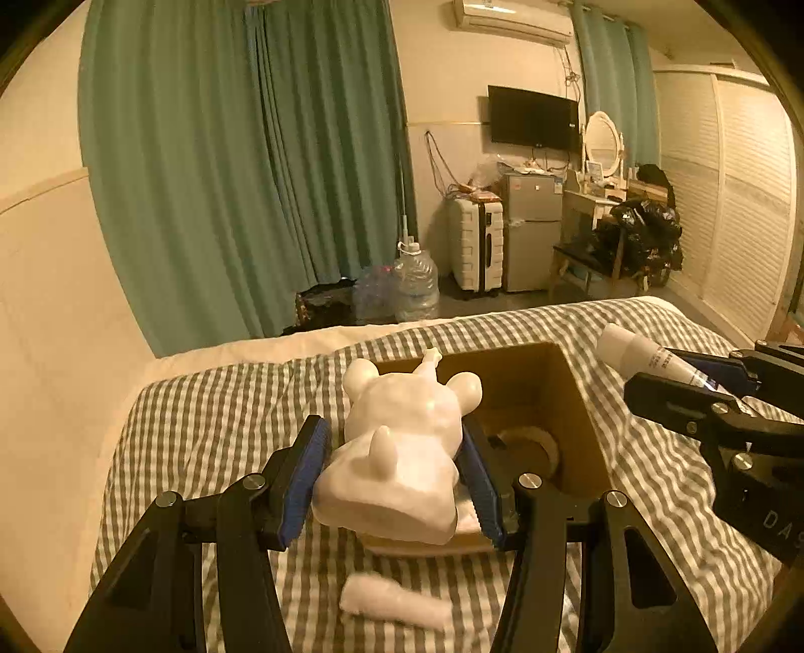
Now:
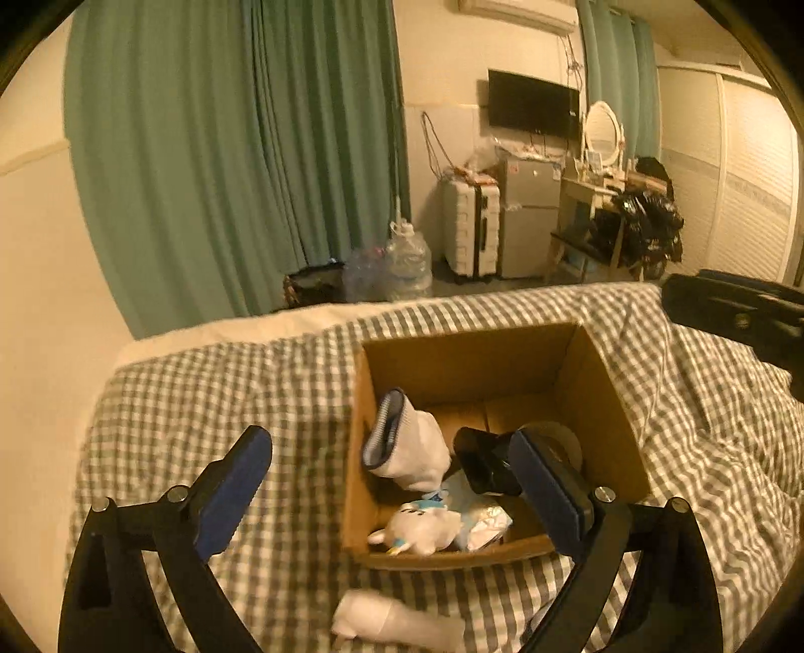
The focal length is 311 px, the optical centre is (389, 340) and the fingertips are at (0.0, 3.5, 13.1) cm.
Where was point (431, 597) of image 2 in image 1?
[425, 581]
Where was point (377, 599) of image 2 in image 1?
[377, 581]
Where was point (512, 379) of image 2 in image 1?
[501, 392]
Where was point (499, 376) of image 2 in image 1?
[489, 390]
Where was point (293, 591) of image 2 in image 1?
[307, 575]
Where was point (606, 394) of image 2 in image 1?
[577, 404]
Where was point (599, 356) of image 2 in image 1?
[573, 372]
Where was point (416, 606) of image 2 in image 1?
[412, 588]
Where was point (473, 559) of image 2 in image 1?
[462, 548]
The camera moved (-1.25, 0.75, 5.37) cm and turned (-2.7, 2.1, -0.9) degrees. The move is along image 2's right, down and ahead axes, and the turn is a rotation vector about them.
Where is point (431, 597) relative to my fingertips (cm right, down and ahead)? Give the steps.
Match in image 1: (425, 581)
Lens distortion: too large to triangulate
Depth ~ 19.5 cm
Right of the camera ~ 3.6 cm
Down from the camera ~ 21.9 cm
Offset = (right, down, depth) - fingertips = (3.6, 21.9, 19.5) - (0.0, 3.5, 13.1) = (3.6, 18.4, 6.4) cm
Would the fingertips close on that exact spot? no
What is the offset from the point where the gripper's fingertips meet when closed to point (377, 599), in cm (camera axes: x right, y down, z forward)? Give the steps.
Match in image 1: (377, 581)
Lens distortion: too large to triangulate
Depth ~ 17.7 cm
Right of the camera ~ -1.0 cm
Down from the camera ~ 20.0 cm
Offset = (right, down, depth) - fingertips = (-1.0, 20.0, 17.7) - (0.0, 3.5, 13.1) = (-1.0, 16.5, 4.6) cm
Would the fingertips close on that exact spot? no
